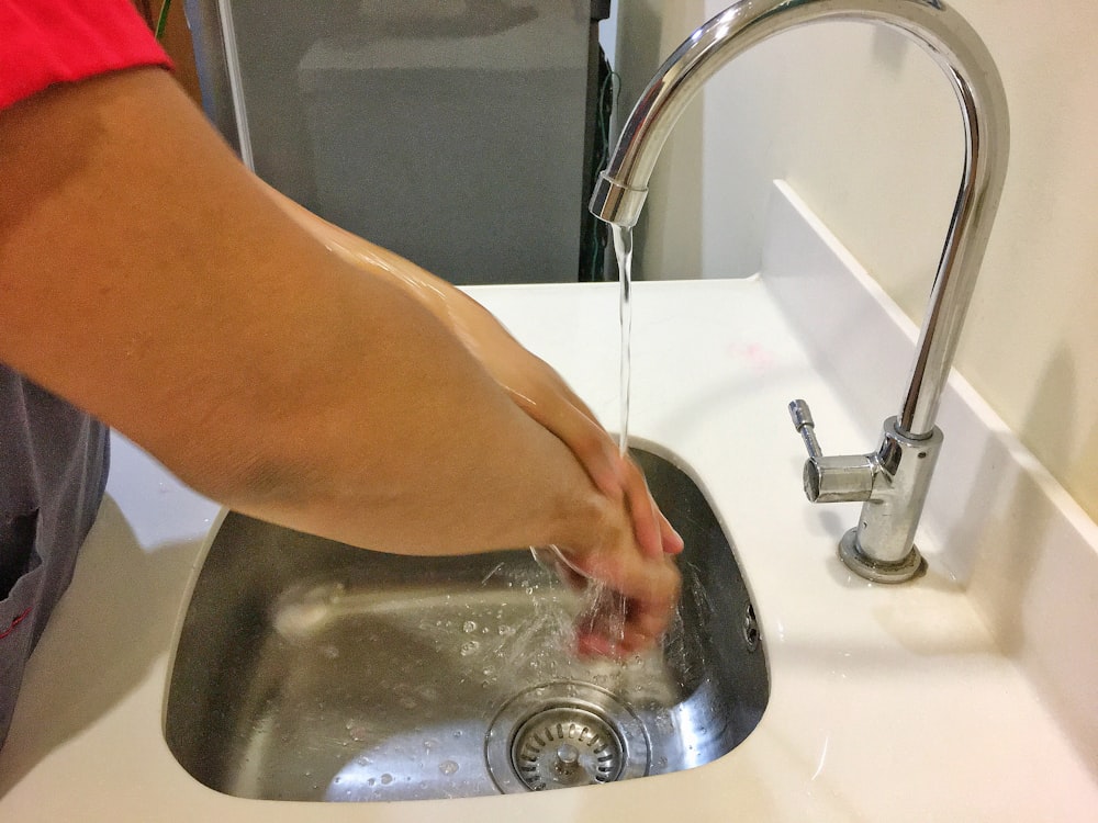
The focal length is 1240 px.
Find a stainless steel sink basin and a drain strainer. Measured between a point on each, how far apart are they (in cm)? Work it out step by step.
Stainless steel sink basin: at (446, 671), depth: about 83.6 cm
Drain strainer: at (564, 740), depth: about 81.0 cm
Difference across the image: about 8.9 cm
Depth difference = 83.6 - 81.0 = 2.6 cm
Total distance = sqrt(difference across the image^2 + depth difference^2) = sqrt(8.9^2 + 2.6^2) = 9.3 cm
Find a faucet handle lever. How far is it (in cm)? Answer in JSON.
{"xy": [830, 469], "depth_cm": 66.7}
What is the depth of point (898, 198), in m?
0.779
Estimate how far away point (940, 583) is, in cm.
70.3
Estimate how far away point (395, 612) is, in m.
0.877
